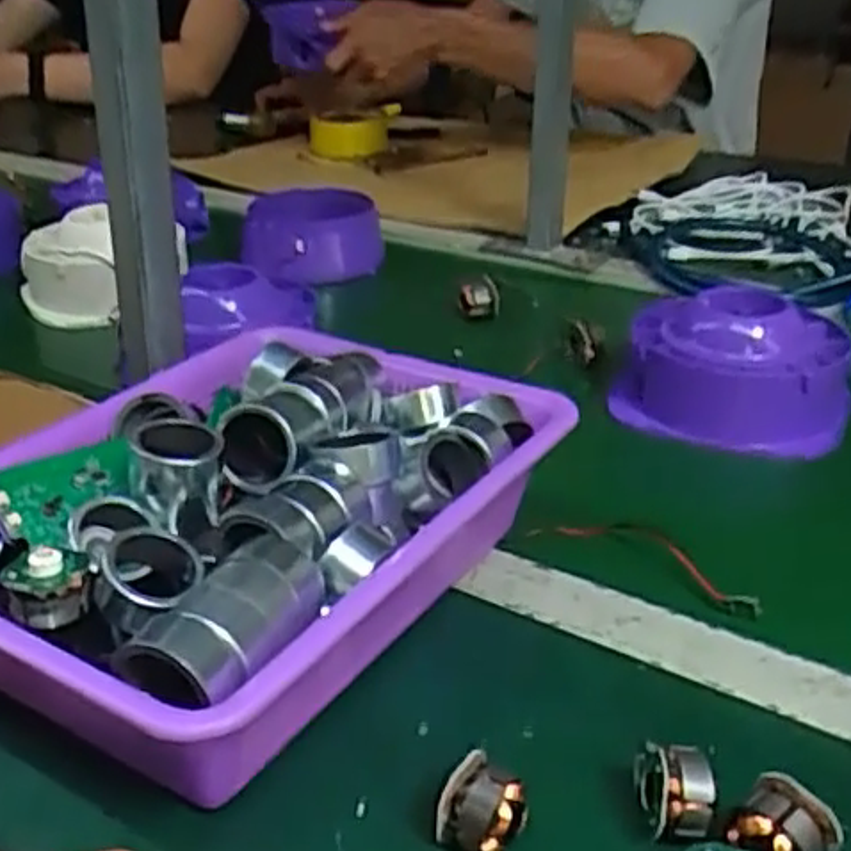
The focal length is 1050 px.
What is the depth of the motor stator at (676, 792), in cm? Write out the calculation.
Endpoints: (676, 744), (676, 842)
True span ≈ 3.4 cm
Apparent span = 842 - 744 = 98 px
Distance from the camera = focal length * true span / apparent span = 1050 * 3.4 / 98 = 36.4 cm
